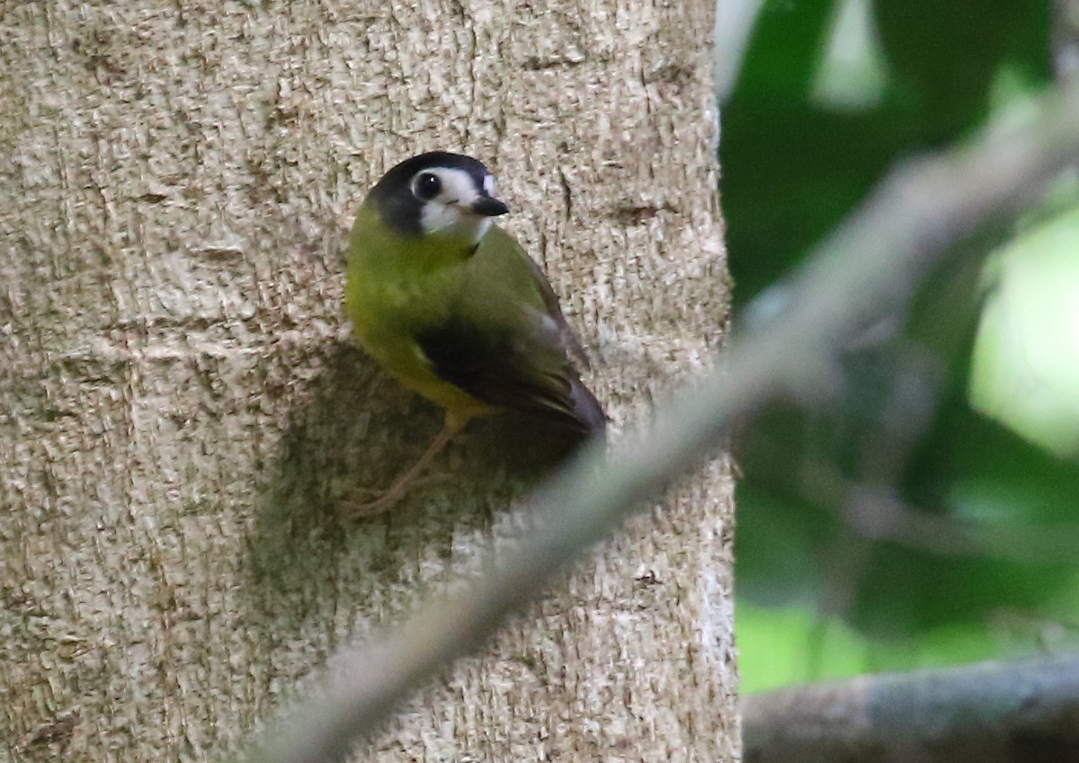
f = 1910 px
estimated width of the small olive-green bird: 48 millimetres
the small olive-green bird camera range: 501 millimetres
